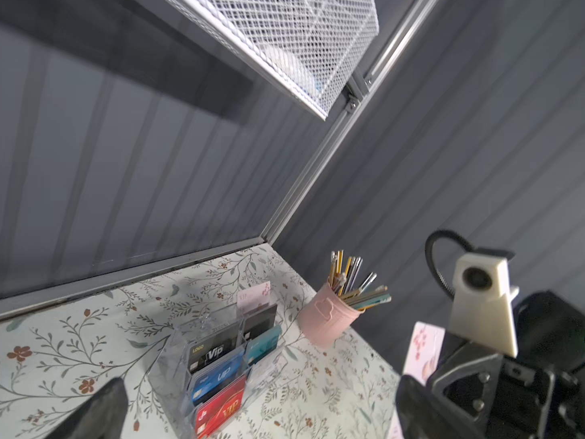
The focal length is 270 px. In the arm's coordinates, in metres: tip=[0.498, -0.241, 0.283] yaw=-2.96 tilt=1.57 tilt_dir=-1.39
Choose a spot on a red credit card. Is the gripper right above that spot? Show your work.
Red credit card: pixel (212, 413)
Going straight down, the gripper lands: below the picture
Error right in the picture: about 0.065 m
Error up in the picture: about 0.134 m
Picture right, in the arm's axes = (cos(yaw), sin(yaw)) = (cos(-2.96), sin(-2.96)) = (-0.984, -0.181)
Picture up, in the arm's axes = (-sin(yaw), cos(yaw)) = (0.181, -0.984)
Move = error right * picture right + error up * picture up = 0.065 * (-0.984, -0.181) + 0.134 * (0.181, -0.984) = (-0.040, -0.144) m
Target = tip + move = (0.498, -0.241) + (-0.040, -0.144) = (0.458, -0.385) m
Distance to move = sqrt((-0.040)^2 + (-0.144)^2) = 0.149 m
Lined up (within 0.02 m)? 0.149 >= 0.02, so no
